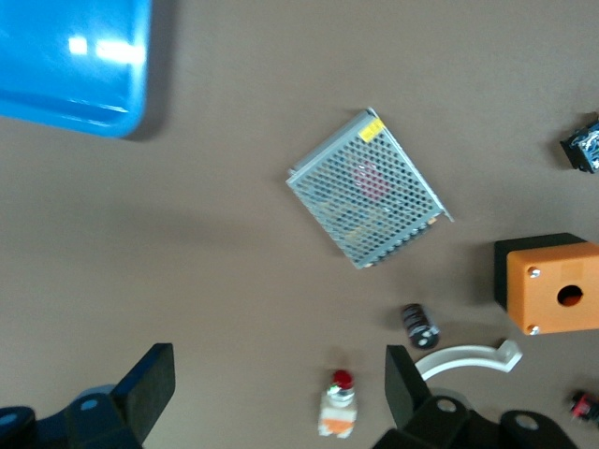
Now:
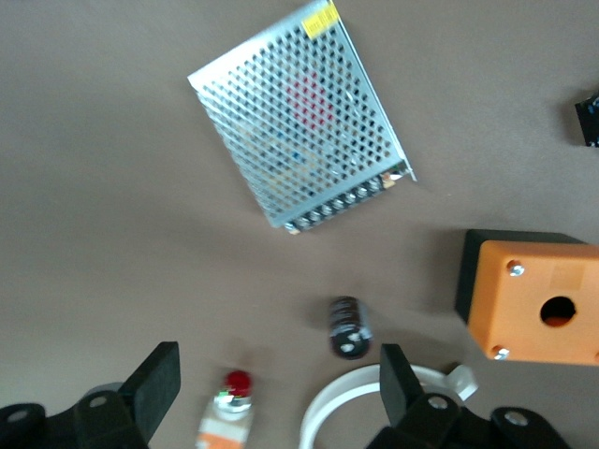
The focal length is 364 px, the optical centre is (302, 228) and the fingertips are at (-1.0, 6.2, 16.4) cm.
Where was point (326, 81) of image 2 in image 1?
[381, 167]
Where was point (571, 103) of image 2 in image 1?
[556, 141]
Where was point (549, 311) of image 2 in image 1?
[564, 295]
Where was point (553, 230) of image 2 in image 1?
[560, 231]
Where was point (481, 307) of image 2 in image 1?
[514, 300]
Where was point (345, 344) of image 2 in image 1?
[421, 340]
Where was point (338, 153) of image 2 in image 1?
[396, 213]
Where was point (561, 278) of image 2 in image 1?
[567, 273]
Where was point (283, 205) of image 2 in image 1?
[362, 253]
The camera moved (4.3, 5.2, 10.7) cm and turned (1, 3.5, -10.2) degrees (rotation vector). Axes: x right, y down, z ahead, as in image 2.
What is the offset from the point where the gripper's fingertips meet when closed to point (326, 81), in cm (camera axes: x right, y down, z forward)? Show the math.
In image 1: (381, 167)
Lens distortion: small
Corrected for the turn = (381, 167) rotated by (-1, -3.5, 10.2) degrees = (367, 187)
Parallax in y = 187 - 81 = 106 px
Pixels from centre = 187 - 228 = -41 px
Depth = (focal length * move down - pixels from centre * move ahead) / parallax = (364 * 5.2 - (-41) * 10.7) / 106 = (1892.8 - (-438.7)) / 106 = 2331.5 / 106 = 22.0 cm
Right of the camera = (x - centre x) * depth / focal length = (326 - 302) * 22.0 / 364 = 1.5 cm
Down from the camera = (y - centre y) * depth / focal length = (81 - 228) * 22.0 / 364 = -8.9 cm
Offset = (right, down, depth) - fingertips = (1.5, -8.9, 22.0) - (-1.0, 6.2, 16.4) = (2.5, -15.1, 5.6) cm
Would the fingertips close on that exact spot? no
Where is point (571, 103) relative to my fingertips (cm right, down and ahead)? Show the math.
In image 1: (556, 141)
Lens distortion: small
Corrected for the turn = (556, 141) rotated by (-1, -3.5, 10.2) degrees = (534, 193)
Parallax in y = 193 - 103 = 90 px
Pixels from centre = 193 - 228 = -35 px
Depth = (focal length * move down - pixels from centre * move ahead) / parallax = (364 * 5.2 - (-35) * 10.7) / 90 = (1892.8 - (-374.5)) / 90 = 2267.3 / 90 = 25.2 cm
Right of the camera: about 18.9 cm
Down from the camera: about -8.7 cm
Offset = (right, down, depth) - fingertips = (18.9, -8.7, 25.2) - (-1.0, 6.2, 16.4) = (19.9, -14.9, 8.8) cm
Would the fingertips close on that exact spot? no
